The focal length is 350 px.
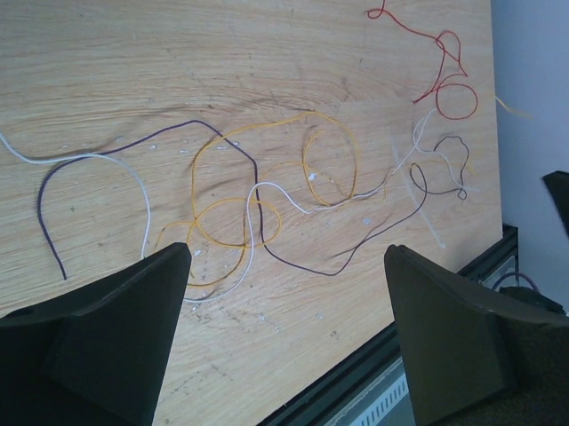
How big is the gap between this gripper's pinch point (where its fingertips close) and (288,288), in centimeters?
25.5

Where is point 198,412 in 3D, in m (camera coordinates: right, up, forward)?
(-0.084, -0.193, 0.335)

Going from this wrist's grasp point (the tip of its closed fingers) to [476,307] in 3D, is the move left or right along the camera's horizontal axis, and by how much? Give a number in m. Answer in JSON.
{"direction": "right", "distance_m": 0.050}

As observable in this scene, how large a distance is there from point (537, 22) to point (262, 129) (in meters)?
0.663

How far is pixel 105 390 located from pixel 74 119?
0.236m

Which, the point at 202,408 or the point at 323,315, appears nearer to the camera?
the point at 202,408

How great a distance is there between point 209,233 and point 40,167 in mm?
143

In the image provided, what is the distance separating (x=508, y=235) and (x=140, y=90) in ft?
2.657

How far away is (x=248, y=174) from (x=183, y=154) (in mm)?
70

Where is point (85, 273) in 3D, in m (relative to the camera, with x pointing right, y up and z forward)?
(-0.154, -0.046, 0.267)

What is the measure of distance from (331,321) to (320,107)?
264 millimetres

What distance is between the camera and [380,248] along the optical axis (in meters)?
0.494

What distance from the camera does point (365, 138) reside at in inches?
18.11

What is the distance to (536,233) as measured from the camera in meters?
0.778

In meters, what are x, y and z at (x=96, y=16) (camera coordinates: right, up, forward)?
(-0.143, 0.150, 0.261)

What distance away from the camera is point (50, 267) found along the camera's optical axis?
0.252 metres

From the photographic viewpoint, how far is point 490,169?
2.291ft

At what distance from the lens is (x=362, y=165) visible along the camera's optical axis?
18.10 inches

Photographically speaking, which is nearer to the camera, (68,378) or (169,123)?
(68,378)

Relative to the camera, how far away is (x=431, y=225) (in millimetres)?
573

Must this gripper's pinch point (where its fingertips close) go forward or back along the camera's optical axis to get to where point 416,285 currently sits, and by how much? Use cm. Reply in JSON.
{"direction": "back", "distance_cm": 3.9}

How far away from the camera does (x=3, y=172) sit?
0.233 metres

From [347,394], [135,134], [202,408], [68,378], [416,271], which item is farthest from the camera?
[347,394]

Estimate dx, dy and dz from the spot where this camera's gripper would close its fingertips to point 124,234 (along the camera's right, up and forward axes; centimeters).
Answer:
(-12.5, 0.1, 13.3)

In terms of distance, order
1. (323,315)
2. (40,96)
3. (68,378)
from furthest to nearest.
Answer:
(323,315) > (40,96) > (68,378)

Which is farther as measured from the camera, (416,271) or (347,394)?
(347,394)

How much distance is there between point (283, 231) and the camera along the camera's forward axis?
0.385m
